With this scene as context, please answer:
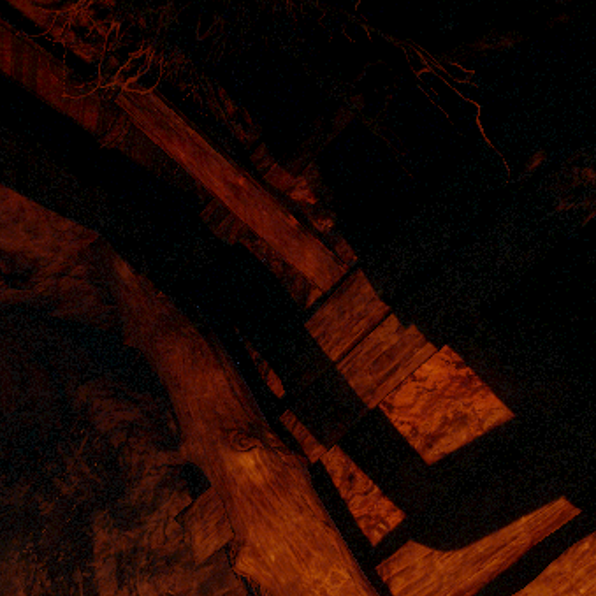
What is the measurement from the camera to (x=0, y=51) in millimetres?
1961

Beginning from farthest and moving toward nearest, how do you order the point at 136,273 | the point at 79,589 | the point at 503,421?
the point at 79,589 > the point at 136,273 > the point at 503,421

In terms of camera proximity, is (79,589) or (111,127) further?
(79,589)

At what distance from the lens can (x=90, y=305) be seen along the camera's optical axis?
338 cm

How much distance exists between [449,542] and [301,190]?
1.67 meters

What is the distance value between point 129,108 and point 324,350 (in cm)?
132

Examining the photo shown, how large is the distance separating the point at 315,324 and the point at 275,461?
66 centimetres

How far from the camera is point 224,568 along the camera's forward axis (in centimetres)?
287

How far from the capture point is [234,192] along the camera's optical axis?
244 cm

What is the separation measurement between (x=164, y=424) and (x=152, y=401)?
22cm

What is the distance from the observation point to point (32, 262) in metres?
2.86

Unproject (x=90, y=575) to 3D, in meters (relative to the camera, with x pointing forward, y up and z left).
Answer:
(3.16, -1.63, 1.23)

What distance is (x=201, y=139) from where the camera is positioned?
237 cm

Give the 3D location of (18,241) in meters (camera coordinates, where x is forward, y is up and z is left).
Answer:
(2.74, 0.29, 1.43)

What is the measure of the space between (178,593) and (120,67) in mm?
2550

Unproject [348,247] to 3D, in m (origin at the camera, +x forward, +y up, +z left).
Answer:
(2.67, 0.24, -0.22)

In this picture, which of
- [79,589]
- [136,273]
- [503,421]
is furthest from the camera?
[79,589]

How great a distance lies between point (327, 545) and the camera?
2.00m

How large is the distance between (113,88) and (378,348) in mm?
1514

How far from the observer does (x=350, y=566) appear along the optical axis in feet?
6.51

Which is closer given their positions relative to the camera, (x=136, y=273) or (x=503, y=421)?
(x=503, y=421)

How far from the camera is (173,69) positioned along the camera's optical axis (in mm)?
2531
